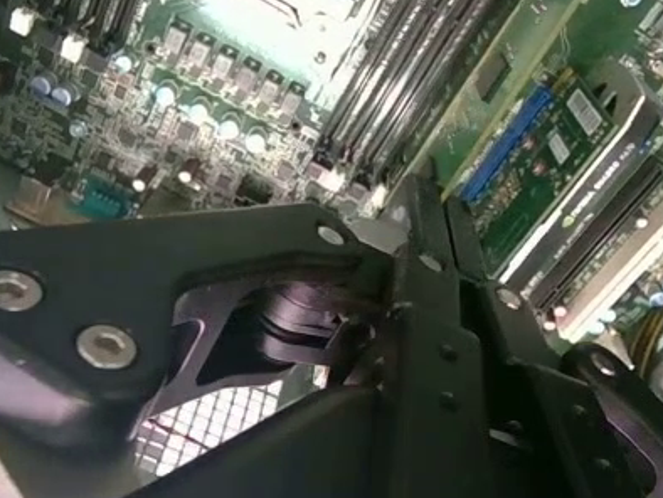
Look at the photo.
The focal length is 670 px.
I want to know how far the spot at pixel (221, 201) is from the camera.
315 mm.

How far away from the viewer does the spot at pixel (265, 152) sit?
299 mm.

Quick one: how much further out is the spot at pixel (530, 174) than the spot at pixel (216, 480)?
178 mm.

